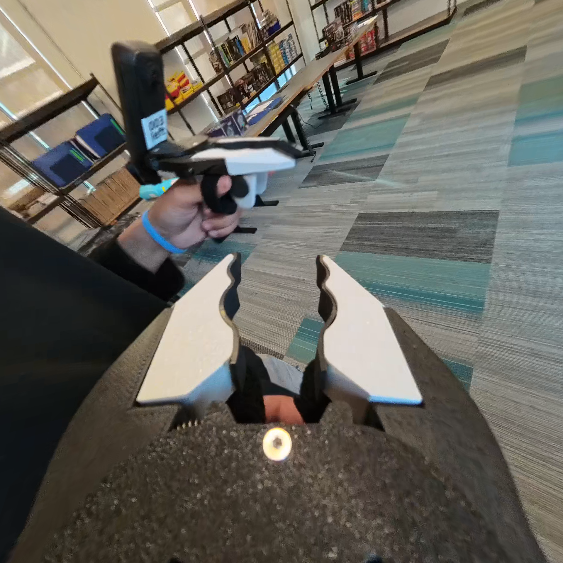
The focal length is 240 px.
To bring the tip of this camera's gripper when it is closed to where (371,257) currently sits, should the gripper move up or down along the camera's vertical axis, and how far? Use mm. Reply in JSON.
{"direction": "up", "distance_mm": 161}

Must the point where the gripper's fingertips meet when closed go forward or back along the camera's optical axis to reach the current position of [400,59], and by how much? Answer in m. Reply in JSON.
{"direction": "forward", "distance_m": 3.971}

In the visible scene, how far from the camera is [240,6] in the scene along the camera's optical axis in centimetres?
411.8

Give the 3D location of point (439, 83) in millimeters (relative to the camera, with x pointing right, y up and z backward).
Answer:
(1975, 2482, -2960)

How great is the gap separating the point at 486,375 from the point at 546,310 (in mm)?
430

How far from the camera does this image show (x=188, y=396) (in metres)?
0.062

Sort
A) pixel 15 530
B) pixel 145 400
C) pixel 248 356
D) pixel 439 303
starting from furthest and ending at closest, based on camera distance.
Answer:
pixel 439 303 → pixel 248 356 → pixel 15 530 → pixel 145 400

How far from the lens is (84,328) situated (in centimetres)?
21.0

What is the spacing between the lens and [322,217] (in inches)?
89.62

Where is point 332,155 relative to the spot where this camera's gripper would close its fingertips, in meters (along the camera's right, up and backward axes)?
(0.643, 1.561, -2.811)

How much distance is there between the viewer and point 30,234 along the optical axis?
0.728ft

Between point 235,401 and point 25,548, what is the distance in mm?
183

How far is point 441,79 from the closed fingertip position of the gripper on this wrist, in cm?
433.9

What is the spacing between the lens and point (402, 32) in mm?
4847

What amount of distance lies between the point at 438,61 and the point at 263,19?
11.076 ft

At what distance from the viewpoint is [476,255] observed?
1.391 m

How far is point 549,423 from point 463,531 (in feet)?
4.475

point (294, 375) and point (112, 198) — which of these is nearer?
point (294, 375)

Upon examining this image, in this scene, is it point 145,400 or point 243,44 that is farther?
point 243,44

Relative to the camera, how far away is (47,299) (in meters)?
0.202

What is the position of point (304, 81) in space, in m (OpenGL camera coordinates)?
(0.278, 2.377, -2.813)

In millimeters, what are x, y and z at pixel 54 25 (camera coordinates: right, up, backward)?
(-2660, 2990, -2763)

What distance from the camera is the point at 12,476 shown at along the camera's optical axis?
0.426 feet

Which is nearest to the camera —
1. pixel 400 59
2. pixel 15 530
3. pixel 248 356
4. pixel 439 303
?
pixel 15 530

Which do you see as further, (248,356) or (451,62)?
(451,62)

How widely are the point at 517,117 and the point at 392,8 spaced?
4.962 meters

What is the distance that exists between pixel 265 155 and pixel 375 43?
7101mm
